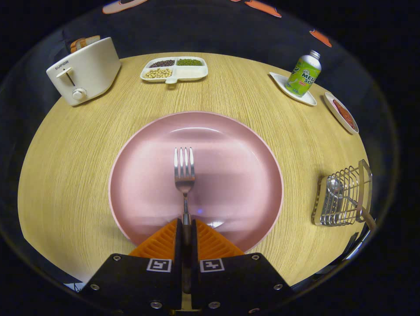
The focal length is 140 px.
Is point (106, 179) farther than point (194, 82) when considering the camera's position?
No

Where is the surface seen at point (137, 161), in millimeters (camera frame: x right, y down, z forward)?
(-92, 5, 166)

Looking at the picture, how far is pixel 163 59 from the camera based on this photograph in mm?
315

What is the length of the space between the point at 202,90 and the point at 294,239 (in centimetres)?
34.5

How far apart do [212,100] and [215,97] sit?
15 millimetres

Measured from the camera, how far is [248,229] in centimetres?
14.9

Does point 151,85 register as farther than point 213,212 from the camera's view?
Yes

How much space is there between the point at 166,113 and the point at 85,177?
18.0cm

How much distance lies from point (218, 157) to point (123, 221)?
0.485ft

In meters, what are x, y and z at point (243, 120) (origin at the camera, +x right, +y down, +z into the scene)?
(0.060, -0.074, 0.237)

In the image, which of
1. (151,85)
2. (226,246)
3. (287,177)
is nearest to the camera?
(226,246)

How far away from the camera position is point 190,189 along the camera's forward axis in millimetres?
154

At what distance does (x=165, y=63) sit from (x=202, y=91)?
0.602ft

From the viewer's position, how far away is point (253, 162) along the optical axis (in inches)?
7.39

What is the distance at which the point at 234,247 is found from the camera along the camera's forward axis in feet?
0.276

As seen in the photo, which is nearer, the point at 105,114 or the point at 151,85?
the point at 105,114

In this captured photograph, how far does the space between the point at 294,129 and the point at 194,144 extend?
0.685 feet

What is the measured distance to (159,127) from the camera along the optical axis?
0.581 feet

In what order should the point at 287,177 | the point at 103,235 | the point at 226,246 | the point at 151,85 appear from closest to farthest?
the point at 226,246
the point at 103,235
the point at 287,177
the point at 151,85

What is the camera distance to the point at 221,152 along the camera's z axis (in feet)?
0.626

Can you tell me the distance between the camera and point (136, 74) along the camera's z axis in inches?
11.17

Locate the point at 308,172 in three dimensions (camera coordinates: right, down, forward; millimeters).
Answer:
(178, 26, 209)

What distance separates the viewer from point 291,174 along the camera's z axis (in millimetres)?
202
